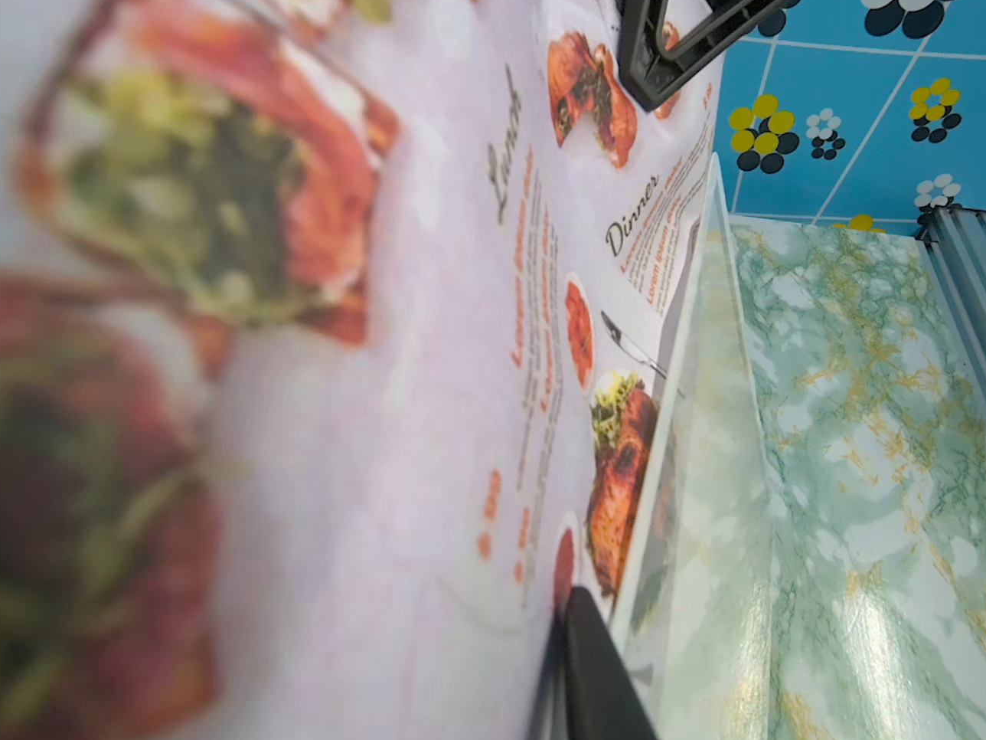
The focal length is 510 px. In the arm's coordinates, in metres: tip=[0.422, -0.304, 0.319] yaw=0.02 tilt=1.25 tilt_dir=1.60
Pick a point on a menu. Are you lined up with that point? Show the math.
Menu: pixel (227, 209)
Where the gripper would land if lowered vertically: (515, 614)
Offset right in the image ≈ -0.022 m
Offset up in the image ≈ 0.007 m
Image right, in the arm's axes = (cos(yaw), sin(yaw)) = (cos(0.02), sin(0.02)) = (1.000, 0.020)
Image up, in the arm's axes = (-sin(yaw), cos(yaw)) = (-0.020, 1.000)
Move = offset right × image right + offset up × image up = -0.022 × (1.000, 0.020) + 0.007 × (-0.020, 1.000) = (-0.022, 0.007) m
Target = tip + move = (0.422, -0.304) + (-0.022, 0.007) = (0.400, -0.297) m
Length of the move = √((-0.022)² + 0.007²) = 0.023 m
Lined up (within 0.02 m)? 0.023 ≥ 0.02, so no
